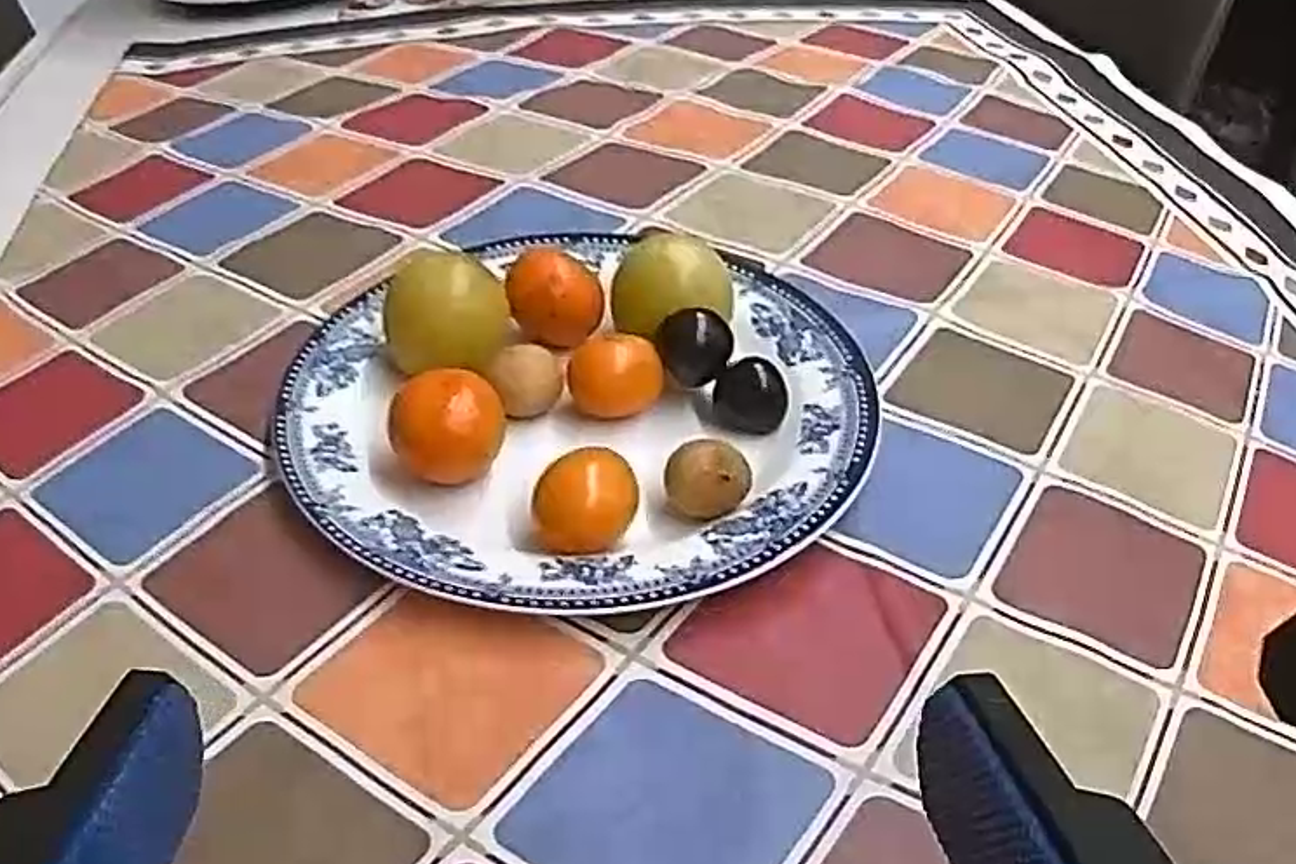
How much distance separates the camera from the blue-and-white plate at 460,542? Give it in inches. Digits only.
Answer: 13.2
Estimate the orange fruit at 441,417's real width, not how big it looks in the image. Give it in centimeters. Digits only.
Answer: 3.8
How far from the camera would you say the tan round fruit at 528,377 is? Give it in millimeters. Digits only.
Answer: 381
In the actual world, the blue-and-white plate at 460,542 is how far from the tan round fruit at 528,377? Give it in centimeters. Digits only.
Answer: 7.3
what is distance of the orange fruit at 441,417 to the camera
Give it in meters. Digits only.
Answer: 0.347
